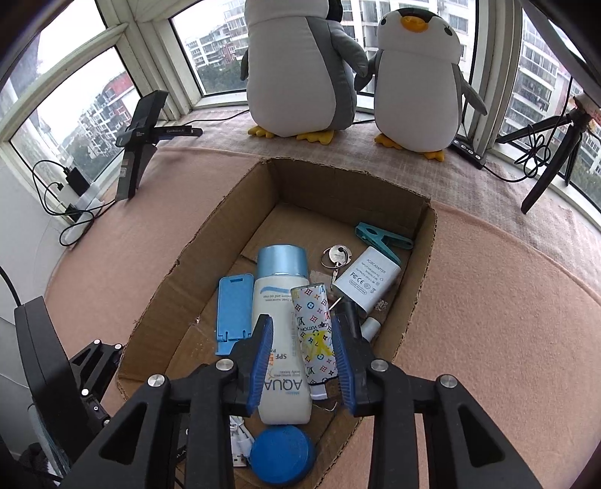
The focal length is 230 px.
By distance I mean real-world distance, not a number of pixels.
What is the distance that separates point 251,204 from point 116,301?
0.23m

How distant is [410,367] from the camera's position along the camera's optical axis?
0.527 ft

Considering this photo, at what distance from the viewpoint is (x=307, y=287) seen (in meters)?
0.16

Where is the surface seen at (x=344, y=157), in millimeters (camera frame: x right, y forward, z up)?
(58, 288, 139)

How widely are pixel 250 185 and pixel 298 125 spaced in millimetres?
165

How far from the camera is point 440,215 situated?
0.721ft

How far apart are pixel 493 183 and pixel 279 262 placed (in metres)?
0.32

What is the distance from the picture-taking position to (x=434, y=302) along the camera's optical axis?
0.18 meters

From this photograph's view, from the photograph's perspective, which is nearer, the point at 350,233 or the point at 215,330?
the point at 215,330

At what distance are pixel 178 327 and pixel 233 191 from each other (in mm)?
135

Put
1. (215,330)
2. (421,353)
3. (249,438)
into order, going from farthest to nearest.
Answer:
(215,330)
(421,353)
(249,438)

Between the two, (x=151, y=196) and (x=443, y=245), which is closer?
(x=443, y=245)

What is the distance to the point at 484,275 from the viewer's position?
18.1cm

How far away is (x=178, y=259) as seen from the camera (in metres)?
0.17

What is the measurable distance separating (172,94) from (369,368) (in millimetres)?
710

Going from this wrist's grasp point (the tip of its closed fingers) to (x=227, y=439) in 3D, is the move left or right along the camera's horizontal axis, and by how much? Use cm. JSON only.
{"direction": "left", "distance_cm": 2.2}

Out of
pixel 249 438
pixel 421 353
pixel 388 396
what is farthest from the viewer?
pixel 421 353

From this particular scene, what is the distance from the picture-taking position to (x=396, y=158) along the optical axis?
275 millimetres

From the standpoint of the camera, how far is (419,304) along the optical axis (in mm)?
184

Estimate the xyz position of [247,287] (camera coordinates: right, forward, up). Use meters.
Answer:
(-0.050, 0.208, -0.025)

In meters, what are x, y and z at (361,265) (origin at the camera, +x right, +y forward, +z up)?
(0.046, 0.177, -0.003)

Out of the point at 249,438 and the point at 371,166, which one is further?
the point at 371,166

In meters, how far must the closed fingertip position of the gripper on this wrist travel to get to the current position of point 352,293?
0.05

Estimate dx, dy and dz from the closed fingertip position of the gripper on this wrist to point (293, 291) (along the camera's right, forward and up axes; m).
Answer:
(-0.007, 0.036, 0.015)

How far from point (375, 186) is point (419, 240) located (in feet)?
0.19

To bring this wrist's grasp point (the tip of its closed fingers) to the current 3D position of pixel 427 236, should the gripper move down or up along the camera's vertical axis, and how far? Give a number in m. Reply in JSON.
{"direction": "up", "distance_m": 0.055}

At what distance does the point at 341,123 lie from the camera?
0.29 metres
